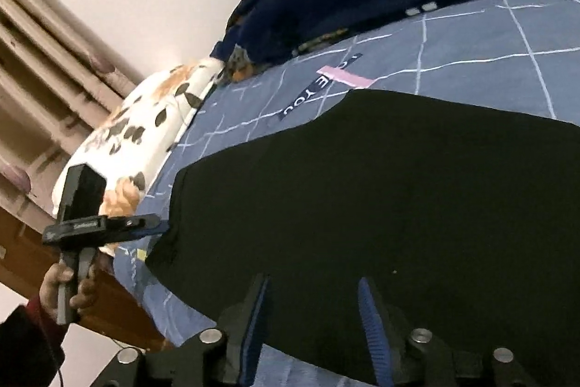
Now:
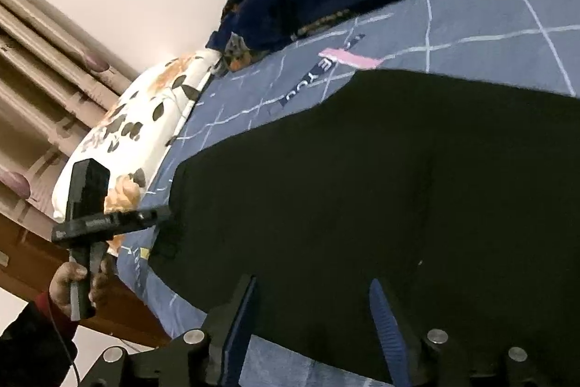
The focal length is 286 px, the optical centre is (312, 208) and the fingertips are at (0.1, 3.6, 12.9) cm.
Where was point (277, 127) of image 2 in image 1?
[273, 139]
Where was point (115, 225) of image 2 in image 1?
[102, 230]
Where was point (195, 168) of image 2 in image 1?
[194, 174]
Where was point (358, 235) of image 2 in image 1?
[346, 243]
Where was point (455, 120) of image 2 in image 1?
[438, 140]
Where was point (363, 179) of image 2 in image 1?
[351, 192]
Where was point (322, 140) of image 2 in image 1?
[315, 155]
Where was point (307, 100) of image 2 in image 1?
[303, 115]
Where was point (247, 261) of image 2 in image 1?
[243, 264]
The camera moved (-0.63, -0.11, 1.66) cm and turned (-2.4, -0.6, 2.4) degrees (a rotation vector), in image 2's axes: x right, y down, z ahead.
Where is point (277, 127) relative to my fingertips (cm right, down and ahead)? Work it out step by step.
Same point in image 1: (273, 139)
Lens distortion: small
Without the rotation = (273, 139) rotated by (2.4, 0.6, -2.4) degrees = (273, 128)
Parallax in x = 273 − 277 = -4 px, too small to triangulate
Estimated depth ≈ 27.9 cm
Right of the camera ≈ -3.6 cm
Down from the camera ≈ -8.2 cm
From the fingertips = (right, down, depth) − fingertips = (-3.6, -8.2, 27.9) − (0.1, 3.6, 12.9) = (-3.7, -11.8, 15.0) cm
Between the fingers? no
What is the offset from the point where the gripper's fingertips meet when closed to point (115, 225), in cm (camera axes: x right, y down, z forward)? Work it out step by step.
Same point in image 1: (102, 230)
Lens distortion: too large to triangulate
Estimated depth ≈ 27.1 cm
Right of the camera ≈ -22.6 cm
Down from the camera ≈ 2.0 cm
From the fingertips = (right, down, depth) − fingertips = (-22.6, 2.0, 27.1) − (0.1, 3.6, 12.9) = (-22.7, -1.6, 14.2) cm
Between the fingers? no
